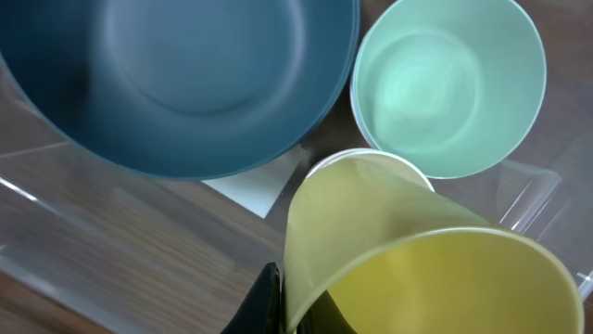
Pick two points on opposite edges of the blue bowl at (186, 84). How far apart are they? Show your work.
Physical size: about 18.3 cm
Opposite edges: (21, 89), (341, 89)
Apparent size = 341 - 21 = 320 px
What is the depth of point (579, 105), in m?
0.263
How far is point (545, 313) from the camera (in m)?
0.082
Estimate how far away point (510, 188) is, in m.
0.271
